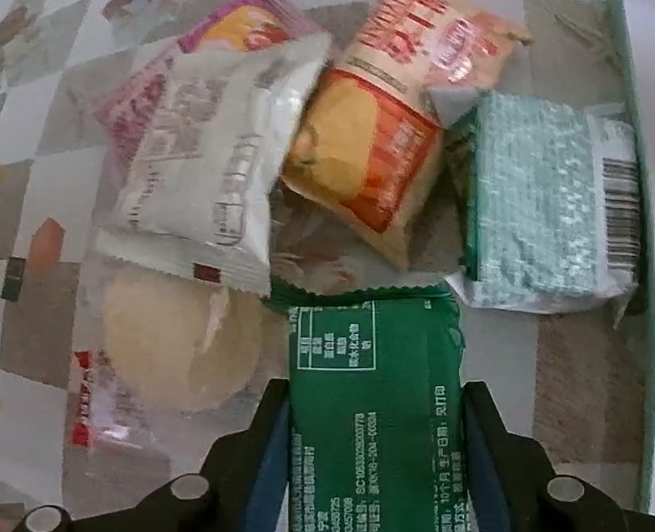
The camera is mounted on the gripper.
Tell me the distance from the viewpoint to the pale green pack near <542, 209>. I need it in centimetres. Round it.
13
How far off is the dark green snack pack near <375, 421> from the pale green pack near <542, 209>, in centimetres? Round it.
7
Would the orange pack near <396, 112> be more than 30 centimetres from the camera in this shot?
nope
